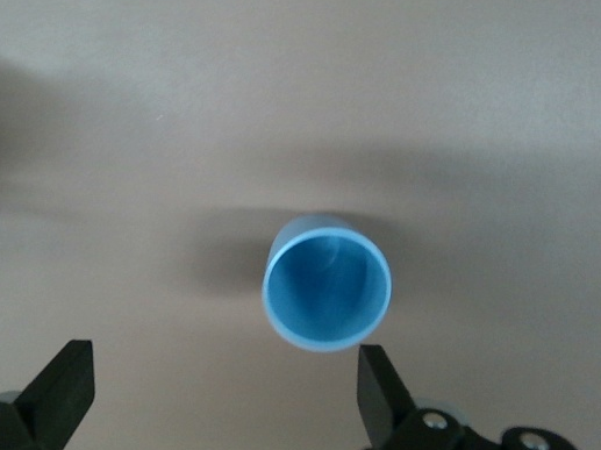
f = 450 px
Say whether the blue cup seen at (x=327, y=278) is less than 5 inches from the pincer tips.
Answer: no
